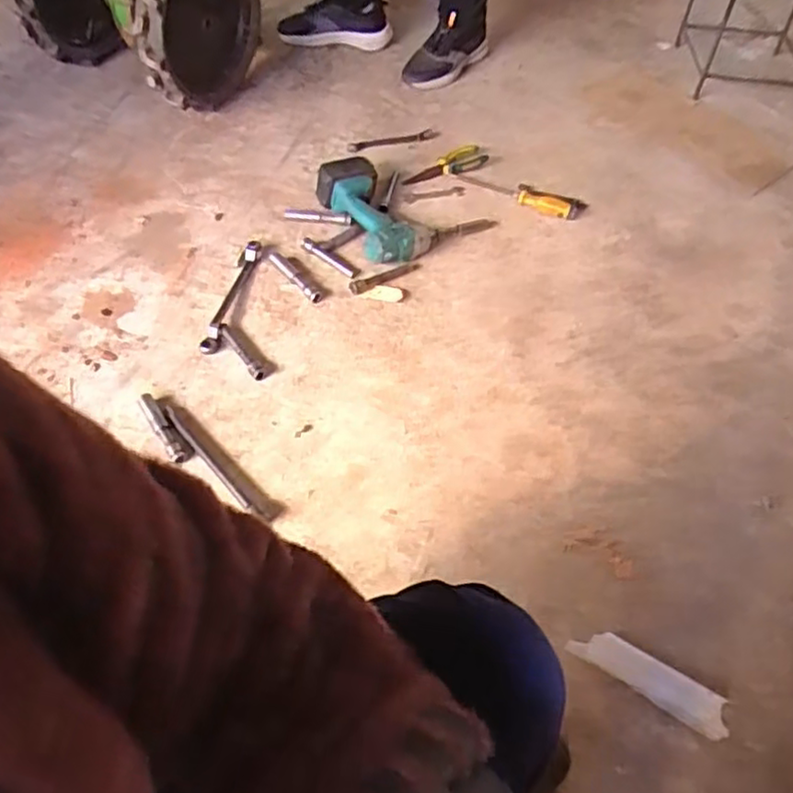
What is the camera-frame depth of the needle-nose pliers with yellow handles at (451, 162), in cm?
143.1
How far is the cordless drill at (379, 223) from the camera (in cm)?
129.3
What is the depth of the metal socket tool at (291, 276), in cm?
122.0
